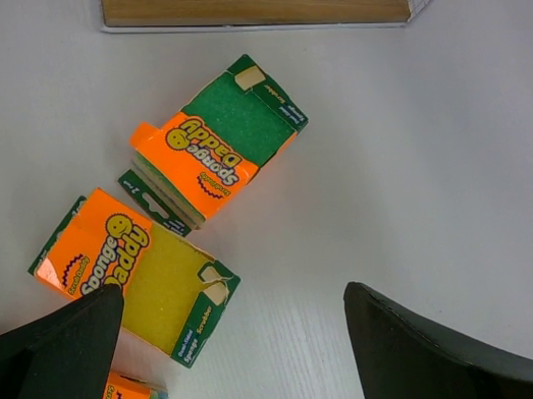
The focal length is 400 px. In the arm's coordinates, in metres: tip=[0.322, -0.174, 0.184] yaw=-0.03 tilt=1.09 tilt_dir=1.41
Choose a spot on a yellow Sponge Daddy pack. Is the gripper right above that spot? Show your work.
Yellow Sponge Daddy pack: at (177, 288)
Spot straight below the gripper: (190, 307)
Offset right in the picture ≈ -0.008 m
Offset up in the picture ≈ 0.012 m
Picture right, in the arm's axes = (cos(yaw), sin(yaw)) = (cos(-0.03), sin(-0.03)) = (1.000, -0.030)
Picture up, in the arm's axes = (-sin(yaw), cos(yaw)) = (0.030, 1.000)
Move = offset right × picture right + offset up × picture up = -0.008 × (1.000, -0.030) + 0.012 × (0.030, 1.000) = (-0.008, 0.012) m
New position = tip + move = (0.322, -0.174) + (-0.008, 0.012) = (0.314, -0.162) m
Distance to move = √((-0.008)² + 0.012²) = 0.014 m
Lined up (within 0.02 m)? 0.014 < 0.02, so yes
